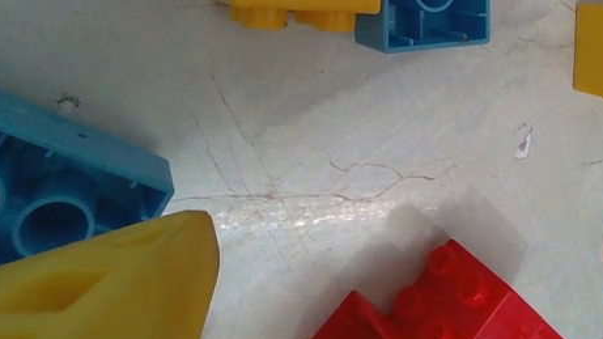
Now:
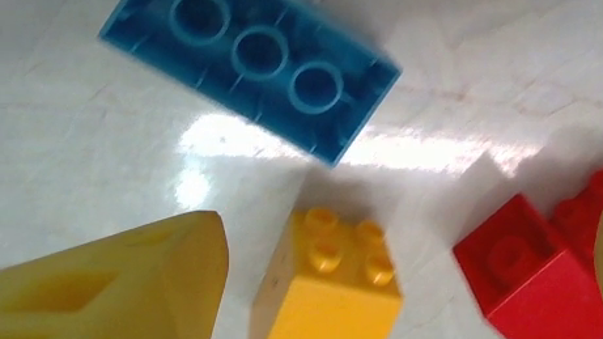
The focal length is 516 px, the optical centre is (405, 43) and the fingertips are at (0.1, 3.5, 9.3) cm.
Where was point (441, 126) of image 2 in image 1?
[251, 233]
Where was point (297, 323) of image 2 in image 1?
out of view
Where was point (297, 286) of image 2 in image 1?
out of view
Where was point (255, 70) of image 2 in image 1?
out of view
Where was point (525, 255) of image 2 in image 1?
out of view
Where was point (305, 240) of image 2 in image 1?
out of view
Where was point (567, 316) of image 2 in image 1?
out of view
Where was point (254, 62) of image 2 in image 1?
out of view
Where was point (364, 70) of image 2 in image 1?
[127, 193]
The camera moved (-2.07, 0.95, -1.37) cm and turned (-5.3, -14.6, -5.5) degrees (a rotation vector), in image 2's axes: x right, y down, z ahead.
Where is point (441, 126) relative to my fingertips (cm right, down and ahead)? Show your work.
Match in image 1: (251, 233)
Lens distortion: small
Without the rotation = (251, 233) rotated by (5.3, 14.6, 5.5) degrees = (375, 165)
Shift in x = 375 - 441 = -66 px
Pixels from centre = 375 - 405 = -30 px
Depth = (focal length * move right - pixels from centre * move ahead) / shift = (516 * (-2.07) - (-30) * (-1.37)) / (-66) = (-1068.12 - 41.1) / (-66) = -1109.22 / (-66) = 16.8 cm
Right of the camera = (x - centre x) * depth / focal length = (441 - 405) * 16.8 / 516 = 1.2 cm
Down from the camera = (y - centre y) * depth / focal length = (126 - 43) * 16.8 / 516 = 2.7 cm
Offset = (right, down, depth) - fingertips = (1.2, 2.7, 16.8) - (0.1, 3.5, 9.3) = (1.1, -0.8, 7.5) cm
Would the fingertips close on that exact spot? no
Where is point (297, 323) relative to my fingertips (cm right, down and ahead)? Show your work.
Match in image 1: out of view, so can't triangulate
Estimated depth ≈ 13.3 cm
Right of the camera = (x - centre x) * depth / focal length = (297 - 405) * 13.3 / 516 = -2.8 cm
Down from the camera = (y - centre y) * depth / focal length = (323 - 43) * 13.3 / 516 = 7.2 cm
Offset = (right, down, depth) - fingertips = (-2.8, 7.2, 13.3) - (0.1, 3.5, 9.3) = (-2.9, 3.7, 4.0) cm
Would the fingertips close on that exact spot? no
